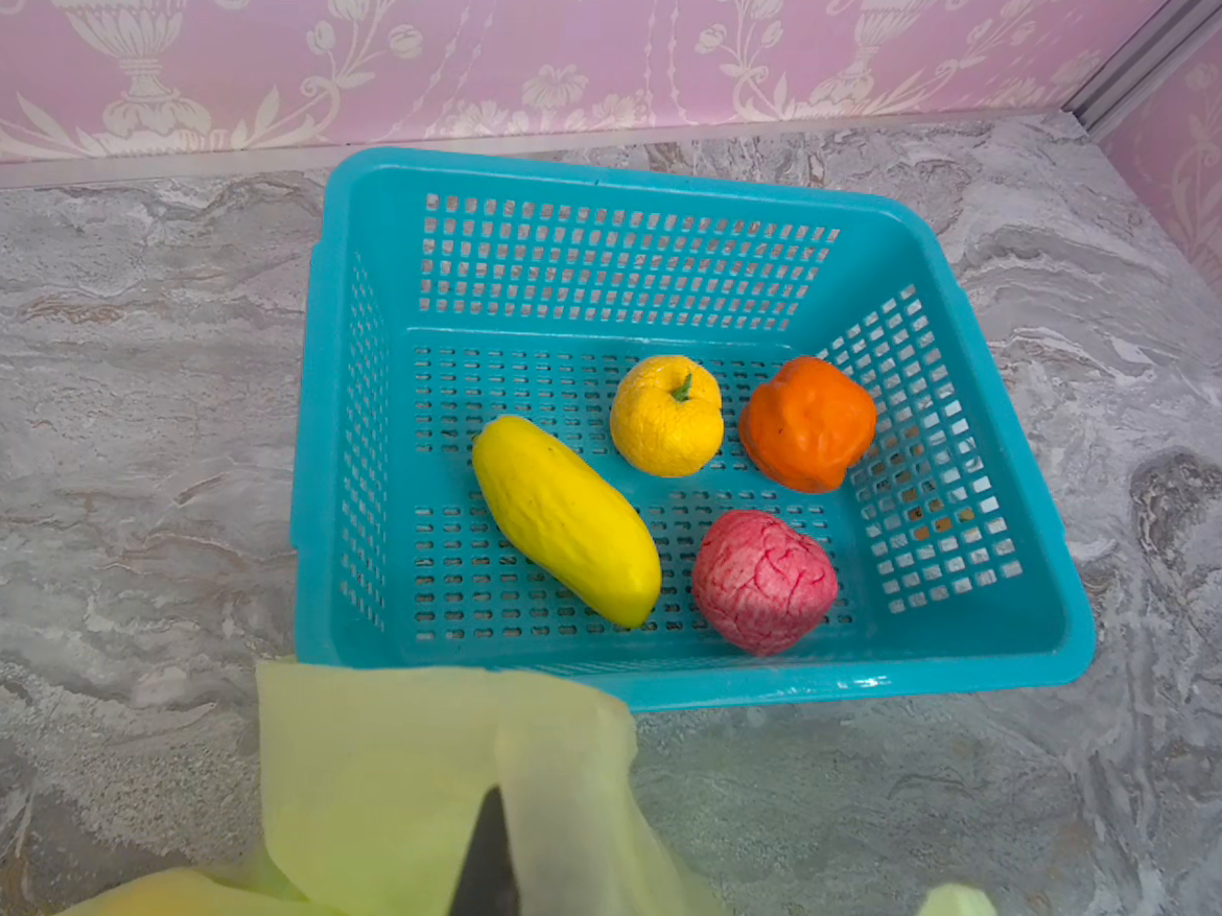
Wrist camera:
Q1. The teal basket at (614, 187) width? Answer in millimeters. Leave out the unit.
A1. 361

